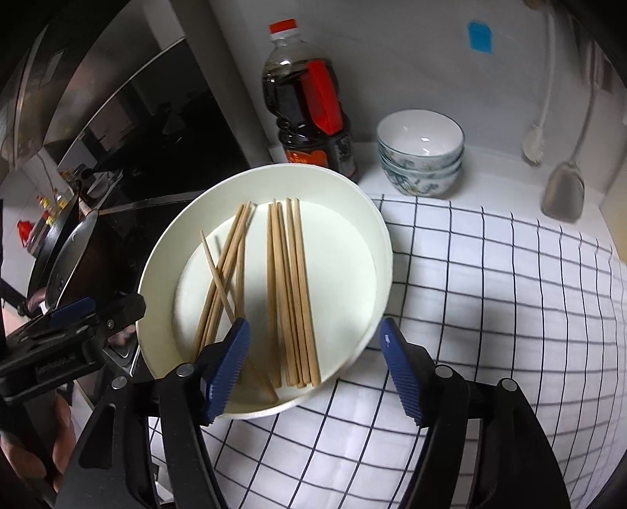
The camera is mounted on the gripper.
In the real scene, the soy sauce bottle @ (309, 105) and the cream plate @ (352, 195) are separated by 12.3 centimetres, point to point.
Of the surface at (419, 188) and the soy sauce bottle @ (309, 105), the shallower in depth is the soy sauce bottle @ (309, 105).
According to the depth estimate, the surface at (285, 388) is 20.5 centimetres from the camera.
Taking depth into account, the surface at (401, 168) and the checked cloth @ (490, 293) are 18.2 centimetres apart.
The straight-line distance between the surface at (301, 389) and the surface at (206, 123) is 37.6 centimetres.
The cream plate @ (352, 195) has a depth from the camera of 24.5 centimetres.
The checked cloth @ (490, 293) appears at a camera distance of 22.2 centimetres.
